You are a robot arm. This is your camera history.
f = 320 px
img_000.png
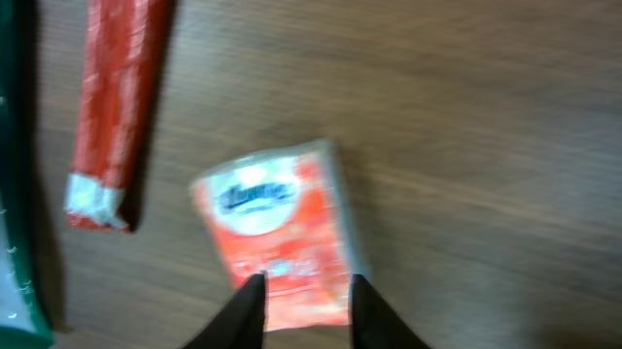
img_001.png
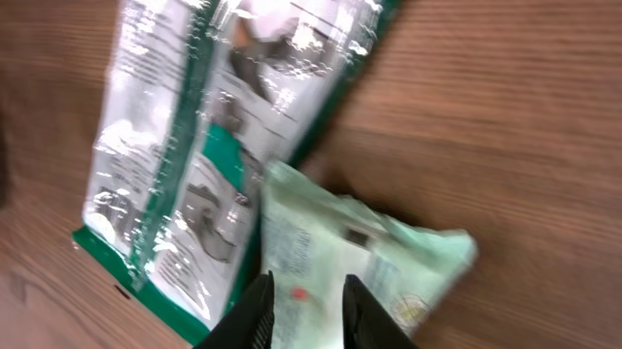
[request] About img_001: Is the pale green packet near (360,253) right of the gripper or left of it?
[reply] right
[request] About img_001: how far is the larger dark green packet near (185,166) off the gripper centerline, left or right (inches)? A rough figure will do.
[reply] left 3 inches
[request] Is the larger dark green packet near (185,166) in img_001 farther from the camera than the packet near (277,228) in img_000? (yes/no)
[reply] yes
